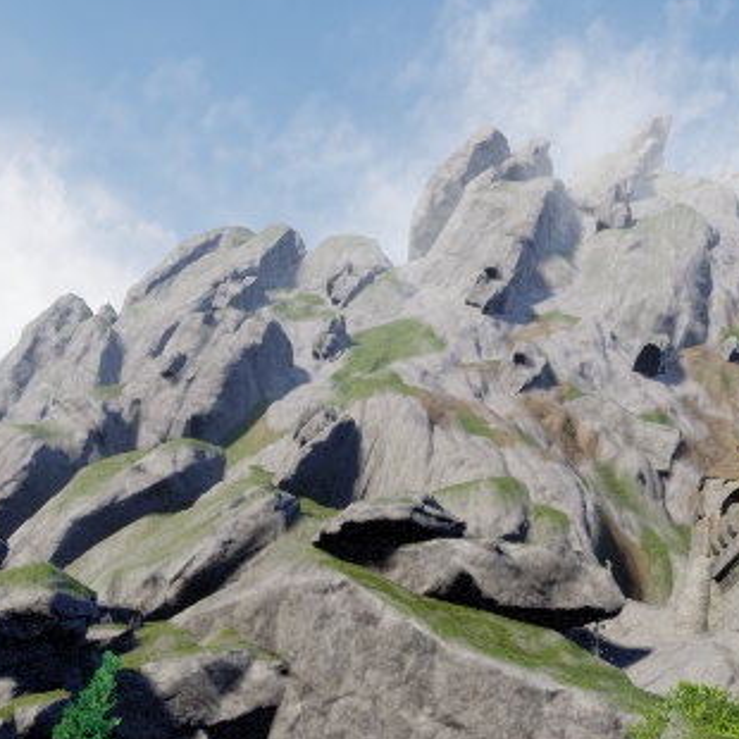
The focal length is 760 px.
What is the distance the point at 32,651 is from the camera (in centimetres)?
3502

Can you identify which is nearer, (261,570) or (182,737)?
(182,737)

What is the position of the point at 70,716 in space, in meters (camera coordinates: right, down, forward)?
(-12.56, 14.46, 29.99)

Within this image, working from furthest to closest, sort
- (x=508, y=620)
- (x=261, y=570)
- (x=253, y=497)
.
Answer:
(x=253, y=497) → (x=261, y=570) → (x=508, y=620)

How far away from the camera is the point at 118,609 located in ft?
155

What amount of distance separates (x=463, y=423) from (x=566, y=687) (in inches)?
1719

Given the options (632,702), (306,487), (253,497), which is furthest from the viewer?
(306,487)

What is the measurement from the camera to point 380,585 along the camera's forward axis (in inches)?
1870

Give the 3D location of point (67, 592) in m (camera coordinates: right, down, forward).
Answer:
(-15.42, 11.35, 36.47)

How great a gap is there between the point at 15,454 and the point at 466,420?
46.7 m

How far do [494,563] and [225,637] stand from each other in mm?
17430

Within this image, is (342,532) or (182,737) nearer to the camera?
(182,737)

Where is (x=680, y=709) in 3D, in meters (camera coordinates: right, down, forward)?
(9.78, 11.21, 27.37)

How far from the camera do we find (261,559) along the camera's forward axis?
197ft

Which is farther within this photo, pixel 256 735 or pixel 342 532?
pixel 342 532

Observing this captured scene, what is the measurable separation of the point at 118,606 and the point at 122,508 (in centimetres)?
2760

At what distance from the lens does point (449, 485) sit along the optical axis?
7165cm

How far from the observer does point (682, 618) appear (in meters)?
58.5

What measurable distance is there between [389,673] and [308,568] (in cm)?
873

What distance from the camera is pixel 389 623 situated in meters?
43.7

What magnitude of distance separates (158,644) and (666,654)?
106 feet

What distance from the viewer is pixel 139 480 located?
74.5 metres

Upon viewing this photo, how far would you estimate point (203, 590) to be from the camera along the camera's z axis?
56.8 metres
